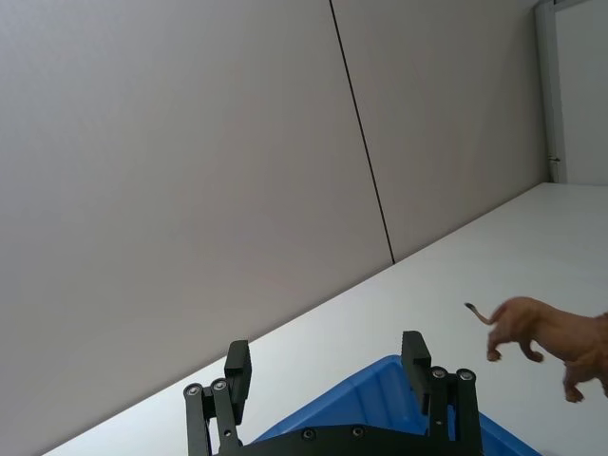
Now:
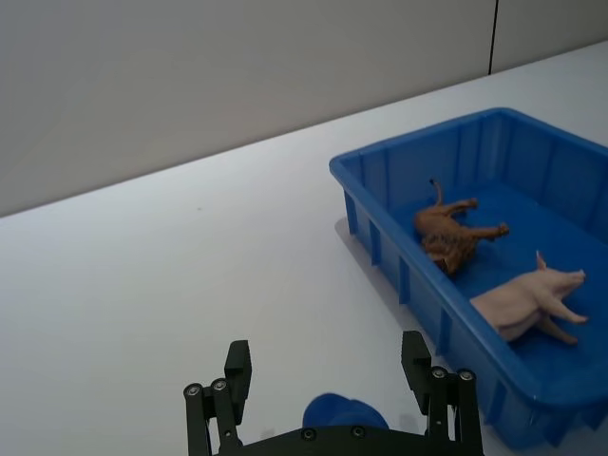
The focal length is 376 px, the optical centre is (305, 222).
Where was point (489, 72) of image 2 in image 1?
[393, 261]
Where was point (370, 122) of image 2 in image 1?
[287, 341]
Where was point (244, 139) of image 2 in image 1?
[160, 383]
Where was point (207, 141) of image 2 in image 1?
[118, 396]
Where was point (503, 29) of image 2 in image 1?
[394, 224]
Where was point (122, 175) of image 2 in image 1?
out of view
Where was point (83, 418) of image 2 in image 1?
out of view
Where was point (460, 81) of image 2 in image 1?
[369, 273]
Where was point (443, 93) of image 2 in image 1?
[355, 292]
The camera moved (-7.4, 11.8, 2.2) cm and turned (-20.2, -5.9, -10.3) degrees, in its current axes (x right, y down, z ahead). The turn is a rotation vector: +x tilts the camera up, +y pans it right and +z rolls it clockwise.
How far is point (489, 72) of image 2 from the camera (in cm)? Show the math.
Same point in image 1: (393, 261)
Lens distortion: small
With the camera's turn undone = (393, 261) rotated by (20.2, 5.9, 10.3) degrees = (441, 146)
Parallax in y = 146 − 72 = 74 px
Pixels from centre = 146 − 222 = -76 px
Depth = (focal length × move down − pixels from centre × move ahead) / parallax = (376 × 11.8 − (-76) × 2.2) / 74 = (4436.8 − (-167.2)) / 74 = 4604 / 74 = 62.2 cm
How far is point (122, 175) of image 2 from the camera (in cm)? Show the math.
Same point in image 1: out of view, so can't triangulate
Depth ≈ 51.9 cm
